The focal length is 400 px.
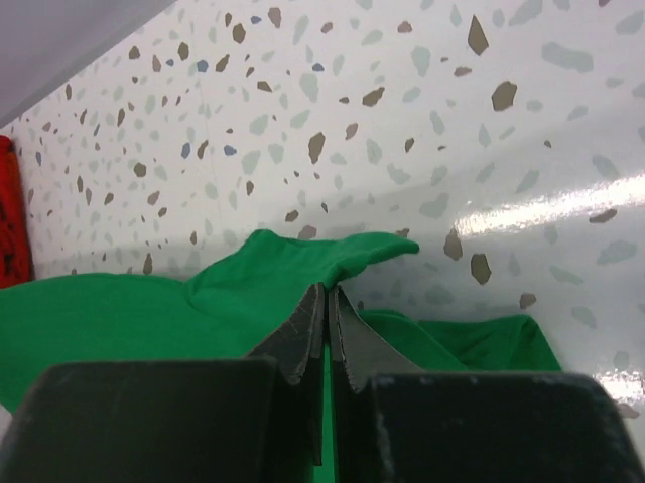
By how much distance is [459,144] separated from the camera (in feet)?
0.875

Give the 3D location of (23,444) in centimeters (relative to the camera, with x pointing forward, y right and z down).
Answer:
(3.0, -2.3, 1.5)

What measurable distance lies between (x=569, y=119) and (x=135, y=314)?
0.369 metres

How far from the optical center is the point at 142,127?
41.9 cm

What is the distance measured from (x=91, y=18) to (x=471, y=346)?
50.5 centimetres

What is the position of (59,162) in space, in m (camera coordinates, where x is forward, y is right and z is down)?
(0.494, -0.341, -0.108)

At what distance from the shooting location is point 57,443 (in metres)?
0.030

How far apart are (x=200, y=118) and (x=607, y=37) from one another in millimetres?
323

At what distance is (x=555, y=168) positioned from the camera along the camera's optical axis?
0.240 m

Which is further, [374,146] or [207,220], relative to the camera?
[207,220]

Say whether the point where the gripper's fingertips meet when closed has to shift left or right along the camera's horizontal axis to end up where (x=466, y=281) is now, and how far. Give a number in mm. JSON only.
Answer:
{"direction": "right", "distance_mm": 92}

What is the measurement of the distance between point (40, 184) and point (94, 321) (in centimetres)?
26.5

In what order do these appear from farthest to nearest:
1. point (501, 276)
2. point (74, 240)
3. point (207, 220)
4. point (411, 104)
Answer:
point (74, 240) → point (207, 220) → point (411, 104) → point (501, 276)

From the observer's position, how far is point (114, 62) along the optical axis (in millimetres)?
441

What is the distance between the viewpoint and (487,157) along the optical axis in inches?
10.17

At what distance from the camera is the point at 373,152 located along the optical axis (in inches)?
11.65

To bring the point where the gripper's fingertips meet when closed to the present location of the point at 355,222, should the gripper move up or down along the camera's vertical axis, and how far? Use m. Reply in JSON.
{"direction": "up", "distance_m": 0.037}

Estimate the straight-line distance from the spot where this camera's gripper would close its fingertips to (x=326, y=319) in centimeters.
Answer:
3.6

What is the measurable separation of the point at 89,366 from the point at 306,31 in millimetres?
344

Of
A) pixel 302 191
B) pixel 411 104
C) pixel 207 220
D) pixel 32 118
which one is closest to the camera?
pixel 411 104

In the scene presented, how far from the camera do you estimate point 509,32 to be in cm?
25.1

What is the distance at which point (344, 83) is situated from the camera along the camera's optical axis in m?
0.307

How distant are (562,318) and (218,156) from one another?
12.05 inches

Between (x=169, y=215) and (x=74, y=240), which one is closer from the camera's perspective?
(x=169, y=215)

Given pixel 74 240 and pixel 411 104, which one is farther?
pixel 74 240

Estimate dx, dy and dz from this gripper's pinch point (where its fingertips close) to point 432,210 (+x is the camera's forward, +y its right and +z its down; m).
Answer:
(0.126, 0.072, -0.044)

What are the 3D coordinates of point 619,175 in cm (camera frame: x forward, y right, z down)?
(22.5, 16.6, -4.2)
